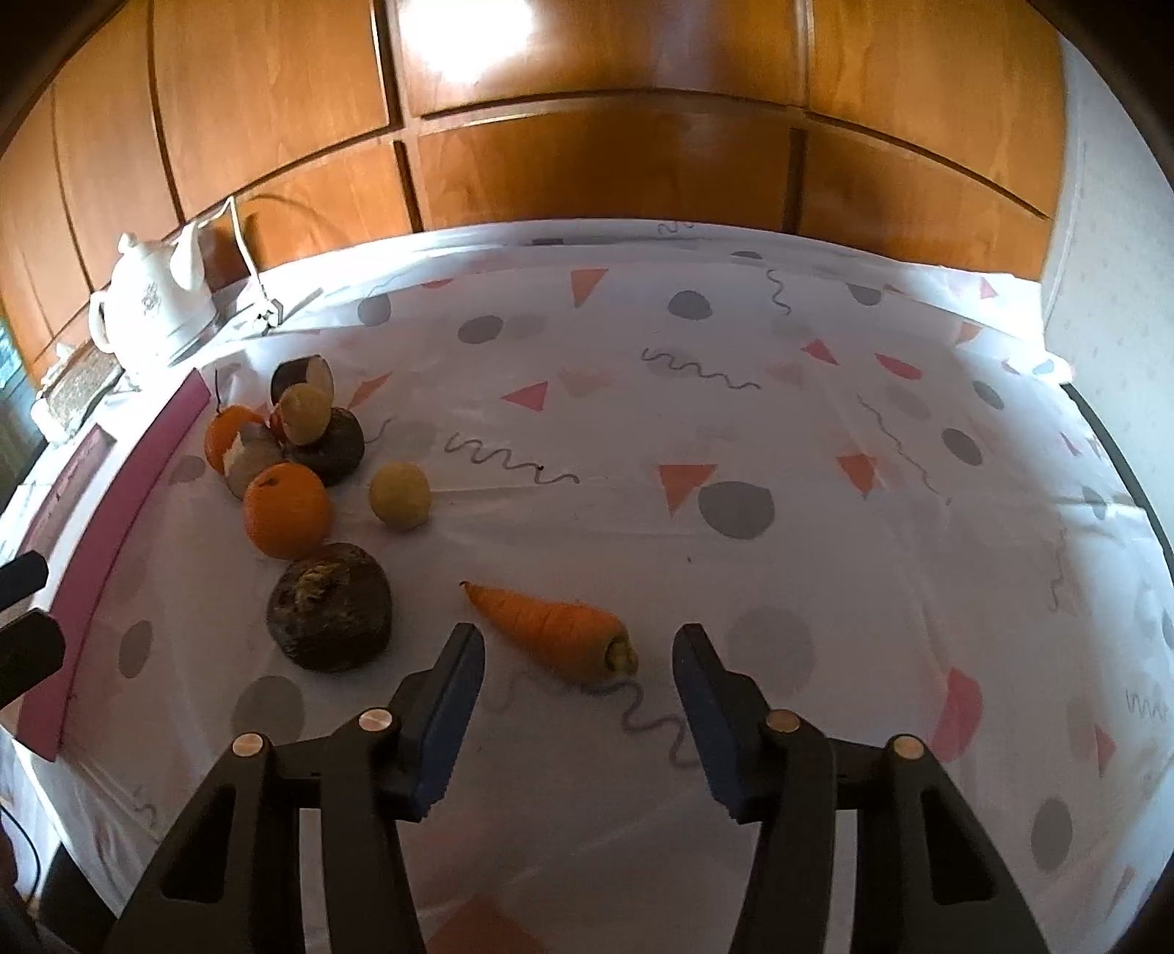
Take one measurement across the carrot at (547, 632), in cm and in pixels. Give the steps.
Real size ~ 2.0 cm
Opposite edges: (541, 667), (553, 601)
Size in pixels = sqrt((553 - 541)**2 + (667 - 601)**2) = 67 px
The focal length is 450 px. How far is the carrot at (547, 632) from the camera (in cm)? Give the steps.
Distance = focal length * real size / size in pixels = 450 * 2.0 / 67 = 13.4 cm
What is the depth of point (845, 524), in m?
0.16
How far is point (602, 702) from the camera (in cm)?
12.4
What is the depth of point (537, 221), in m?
0.37
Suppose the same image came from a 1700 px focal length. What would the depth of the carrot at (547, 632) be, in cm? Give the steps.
Distance = focal length * real size / size in pixels = 1700 * 2.0 / 67 = 50.7 cm
